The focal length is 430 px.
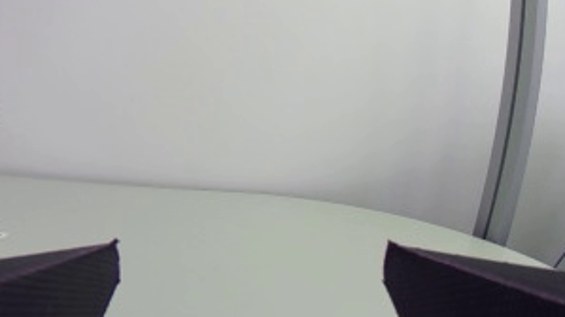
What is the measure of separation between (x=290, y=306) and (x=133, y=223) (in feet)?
0.919

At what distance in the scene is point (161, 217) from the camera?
63.4 centimetres

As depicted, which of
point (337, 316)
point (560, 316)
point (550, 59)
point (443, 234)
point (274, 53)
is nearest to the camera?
point (560, 316)

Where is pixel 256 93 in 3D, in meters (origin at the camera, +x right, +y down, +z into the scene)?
(-0.049, -0.121, 0.790)

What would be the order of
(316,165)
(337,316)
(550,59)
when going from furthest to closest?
(550,59), (316,165), (337,316)

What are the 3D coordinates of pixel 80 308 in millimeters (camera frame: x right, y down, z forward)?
(-41, 31, 77)

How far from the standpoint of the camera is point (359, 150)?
0.862m

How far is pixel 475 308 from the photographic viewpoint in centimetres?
6.6

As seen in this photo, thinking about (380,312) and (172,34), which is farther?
(172,34)

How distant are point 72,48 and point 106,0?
106 millimetres

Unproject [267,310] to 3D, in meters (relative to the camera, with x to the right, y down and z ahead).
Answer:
(-0.014, 0.159, 0.430)

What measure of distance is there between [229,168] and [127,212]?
0.235 meters

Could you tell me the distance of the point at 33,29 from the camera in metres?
0.671

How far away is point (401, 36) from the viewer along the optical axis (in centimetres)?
82.2

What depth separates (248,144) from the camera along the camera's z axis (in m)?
0.811

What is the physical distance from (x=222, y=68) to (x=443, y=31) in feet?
1.539

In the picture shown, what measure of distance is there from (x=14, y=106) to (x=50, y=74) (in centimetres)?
9.8

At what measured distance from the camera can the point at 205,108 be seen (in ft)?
2.549

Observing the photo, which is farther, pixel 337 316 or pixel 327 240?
pixel 327 240

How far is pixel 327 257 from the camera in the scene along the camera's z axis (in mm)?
570

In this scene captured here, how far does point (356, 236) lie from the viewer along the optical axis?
0.654 metres

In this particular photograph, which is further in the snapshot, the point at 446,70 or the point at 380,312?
the point at 446,70

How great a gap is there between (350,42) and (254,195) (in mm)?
346
